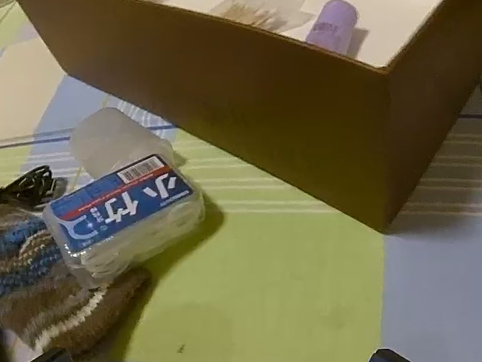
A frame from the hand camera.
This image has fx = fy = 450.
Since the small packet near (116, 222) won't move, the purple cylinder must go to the left in the image to meet it.
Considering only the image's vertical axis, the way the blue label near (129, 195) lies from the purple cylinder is down.
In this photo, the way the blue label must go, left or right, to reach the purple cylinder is right.
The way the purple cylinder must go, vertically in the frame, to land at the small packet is down.
